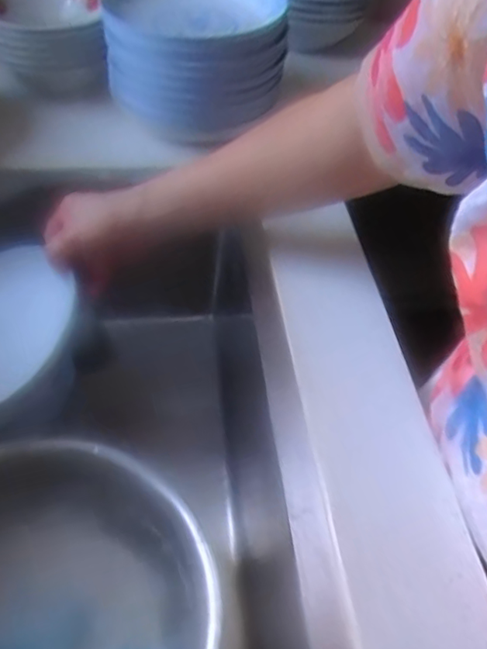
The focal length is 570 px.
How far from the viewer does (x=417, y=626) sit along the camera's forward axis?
307 millimetres

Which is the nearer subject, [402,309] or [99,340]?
[99,340]

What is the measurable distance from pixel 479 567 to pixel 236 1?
0.527 m

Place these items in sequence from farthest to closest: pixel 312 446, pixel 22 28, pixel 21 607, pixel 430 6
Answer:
pixel 22 28
pixel 21 607
pixel 312 446
pixel 430 6

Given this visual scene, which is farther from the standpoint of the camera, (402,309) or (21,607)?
(402,309)

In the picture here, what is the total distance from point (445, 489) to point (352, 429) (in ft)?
0.228

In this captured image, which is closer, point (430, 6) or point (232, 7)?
point (430, 6)

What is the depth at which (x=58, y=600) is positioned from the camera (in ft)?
1.435

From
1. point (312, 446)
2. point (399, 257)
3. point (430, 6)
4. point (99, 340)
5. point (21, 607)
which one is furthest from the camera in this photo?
point (399, 257)

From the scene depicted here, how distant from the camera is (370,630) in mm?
305

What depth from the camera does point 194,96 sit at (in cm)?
53.3

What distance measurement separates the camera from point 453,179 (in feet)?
1.091

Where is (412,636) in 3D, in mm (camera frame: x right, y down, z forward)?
(90, 166, 304)

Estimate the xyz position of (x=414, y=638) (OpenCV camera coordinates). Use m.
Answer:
(0.091, 0.167, 0.303)

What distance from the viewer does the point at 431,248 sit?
915 mm

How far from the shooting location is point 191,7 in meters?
0.585

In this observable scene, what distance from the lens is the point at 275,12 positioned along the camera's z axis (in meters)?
0.576

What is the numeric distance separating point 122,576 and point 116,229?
0.282 meters

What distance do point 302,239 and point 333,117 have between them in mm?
113

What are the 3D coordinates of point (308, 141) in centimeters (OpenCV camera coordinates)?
(4.6, -13.0, 40.9)

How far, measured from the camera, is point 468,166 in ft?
1.049

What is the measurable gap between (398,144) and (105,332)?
409 mm

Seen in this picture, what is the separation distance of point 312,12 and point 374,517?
21.52 inches
